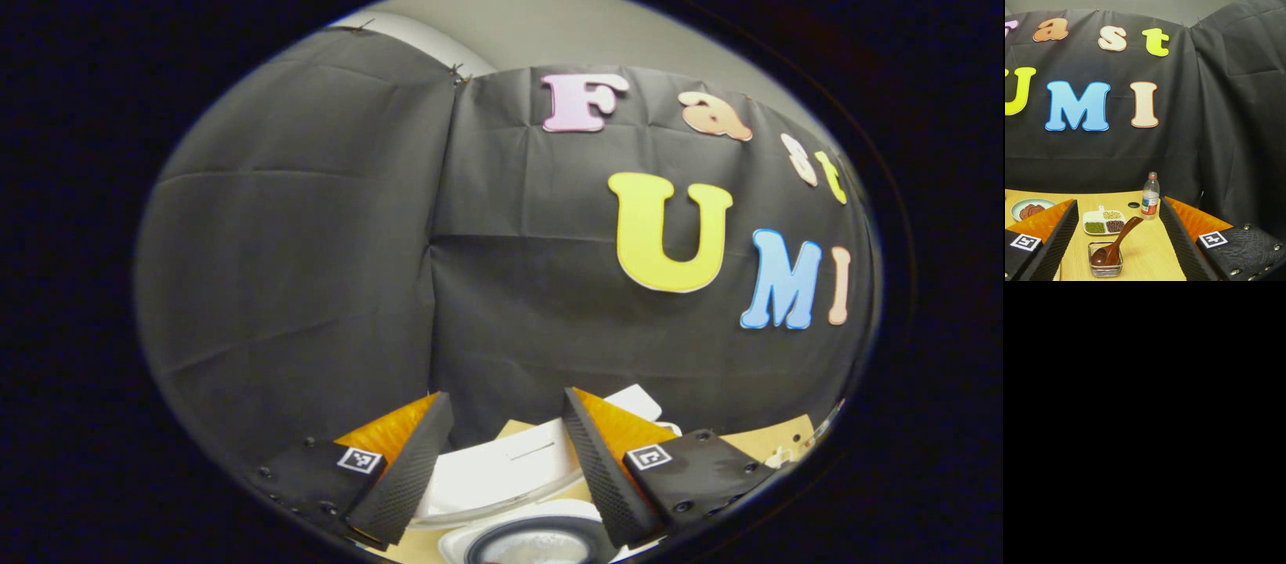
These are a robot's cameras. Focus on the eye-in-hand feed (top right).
closer to camera: the surface at (1070, 111) or the bottle @ (1150, 195)? bottle @ (1150, 195)
Depth estimate for the surface at (1157, 36), please. Measure in inches. Just the number. 37.3
Depth estimate for the surface at (1105, 38), please. Measure in inches. Just the number. 32.0
